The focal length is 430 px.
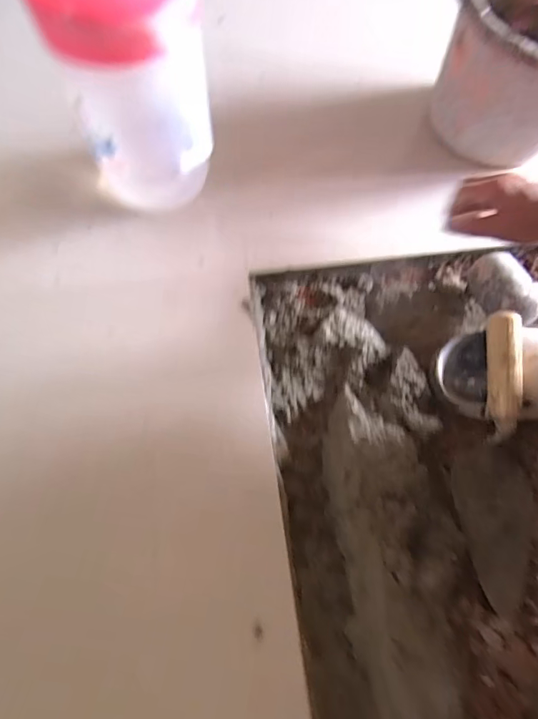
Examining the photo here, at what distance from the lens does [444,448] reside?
0.509 meters

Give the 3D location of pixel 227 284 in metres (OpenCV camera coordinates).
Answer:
(-0.053, -0.096, 0.542)

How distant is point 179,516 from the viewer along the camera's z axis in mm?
509

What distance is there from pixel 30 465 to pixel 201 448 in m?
0.194

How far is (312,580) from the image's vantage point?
1.498 ft

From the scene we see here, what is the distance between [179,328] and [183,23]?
0.302 m

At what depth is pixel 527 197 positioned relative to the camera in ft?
1.382

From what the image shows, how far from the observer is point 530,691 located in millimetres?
442

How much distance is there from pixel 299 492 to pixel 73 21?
1.595 feet

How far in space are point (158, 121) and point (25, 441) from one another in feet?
1.280

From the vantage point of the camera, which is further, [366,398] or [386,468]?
[366,398]

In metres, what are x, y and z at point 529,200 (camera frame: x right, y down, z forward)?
(0.256, -0.156, 0.421)

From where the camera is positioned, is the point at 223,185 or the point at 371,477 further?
the point at 223,185

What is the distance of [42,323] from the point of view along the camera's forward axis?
20.13 inches

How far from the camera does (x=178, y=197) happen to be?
552 millimetres

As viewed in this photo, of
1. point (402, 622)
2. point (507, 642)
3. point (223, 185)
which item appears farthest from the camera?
point (223, 185)

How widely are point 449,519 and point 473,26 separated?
54.6 cm

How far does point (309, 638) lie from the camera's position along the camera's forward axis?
43.3cm

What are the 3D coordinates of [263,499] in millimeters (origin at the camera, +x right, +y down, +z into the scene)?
(-7, 162, 516)

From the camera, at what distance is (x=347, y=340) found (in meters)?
0.515

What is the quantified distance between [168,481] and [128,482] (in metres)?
0.045

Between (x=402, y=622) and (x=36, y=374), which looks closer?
(x=402, y=622)

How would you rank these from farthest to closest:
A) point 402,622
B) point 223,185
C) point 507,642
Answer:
point 223,185 > point 507,642 > point 402,622
